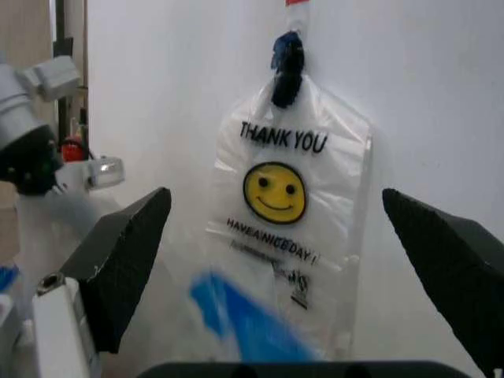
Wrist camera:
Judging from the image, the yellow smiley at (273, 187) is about 124 mm long.
